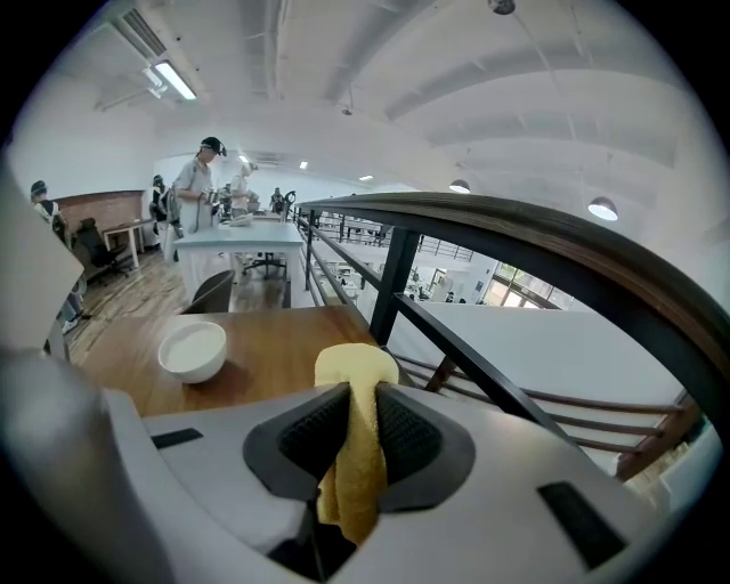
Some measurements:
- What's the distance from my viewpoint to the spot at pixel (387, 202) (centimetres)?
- about 38.0 cm
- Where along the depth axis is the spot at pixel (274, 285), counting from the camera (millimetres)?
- about 1981 mm
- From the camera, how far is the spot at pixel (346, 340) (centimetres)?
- about 32.2 cm
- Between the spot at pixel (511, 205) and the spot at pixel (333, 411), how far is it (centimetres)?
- about 27.2 cm
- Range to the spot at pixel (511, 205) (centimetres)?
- about 15.5 cm
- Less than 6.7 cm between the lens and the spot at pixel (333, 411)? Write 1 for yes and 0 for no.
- 0
